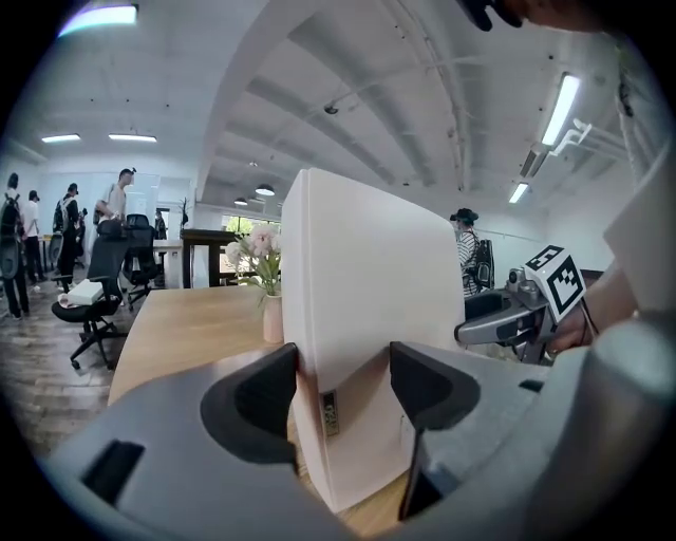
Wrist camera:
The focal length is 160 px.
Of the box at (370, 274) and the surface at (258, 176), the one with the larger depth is the surface at (258, 176).
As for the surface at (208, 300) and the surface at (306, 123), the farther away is the surface at (306, 123).
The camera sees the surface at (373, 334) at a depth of 0.3 feet.
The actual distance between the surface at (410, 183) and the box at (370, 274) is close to 21.5 feet.
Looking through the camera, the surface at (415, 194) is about 17.0 feet away.
